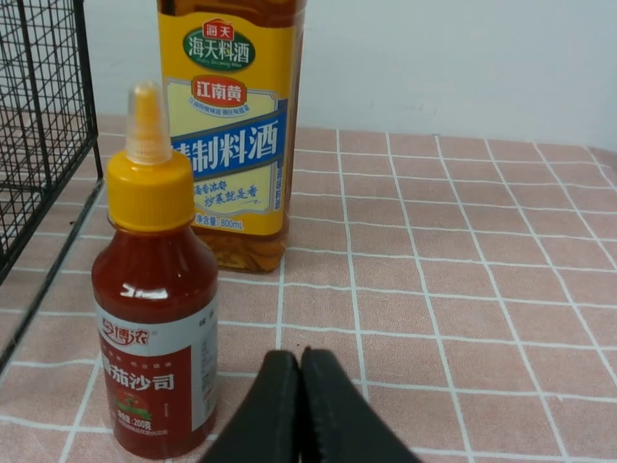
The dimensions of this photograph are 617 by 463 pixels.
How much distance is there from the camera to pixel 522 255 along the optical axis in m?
0.47

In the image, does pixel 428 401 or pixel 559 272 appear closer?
pixel 428 401

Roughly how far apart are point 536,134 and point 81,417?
0.55 m

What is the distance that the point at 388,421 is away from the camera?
32.5 centimetres

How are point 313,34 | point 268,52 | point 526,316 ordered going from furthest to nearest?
point 313,34 → point 526,316 → point 268,52

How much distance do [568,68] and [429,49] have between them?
145 millimetres

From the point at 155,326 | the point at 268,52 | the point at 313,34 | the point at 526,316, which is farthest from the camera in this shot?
the point at 313,34

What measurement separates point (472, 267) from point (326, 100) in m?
0.27

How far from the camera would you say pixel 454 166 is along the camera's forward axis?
1.943 ft

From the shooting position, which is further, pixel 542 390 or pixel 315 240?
pixel 315 240

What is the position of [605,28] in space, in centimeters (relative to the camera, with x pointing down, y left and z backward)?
(-19.8, -29.0, -59.1)

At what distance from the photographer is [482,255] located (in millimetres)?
469

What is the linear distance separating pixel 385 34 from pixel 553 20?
16.1cm

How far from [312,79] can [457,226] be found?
23.1cm

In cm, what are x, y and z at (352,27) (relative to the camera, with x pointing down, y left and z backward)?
(-20.2, -4.3, -58.7)

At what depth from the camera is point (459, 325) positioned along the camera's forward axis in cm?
39.7

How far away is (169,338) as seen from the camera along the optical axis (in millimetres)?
251

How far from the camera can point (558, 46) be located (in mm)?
602

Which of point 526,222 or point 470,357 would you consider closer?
point 470,357

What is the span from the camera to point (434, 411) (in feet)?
1.09

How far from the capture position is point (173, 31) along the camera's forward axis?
0.32m

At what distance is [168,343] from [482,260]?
29.1 cm

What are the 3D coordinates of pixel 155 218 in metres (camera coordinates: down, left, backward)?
(-0.005, 0.061, -0.230)
